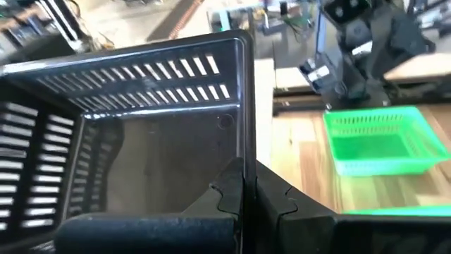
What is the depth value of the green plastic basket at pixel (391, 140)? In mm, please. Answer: Approx. 419 millimeters
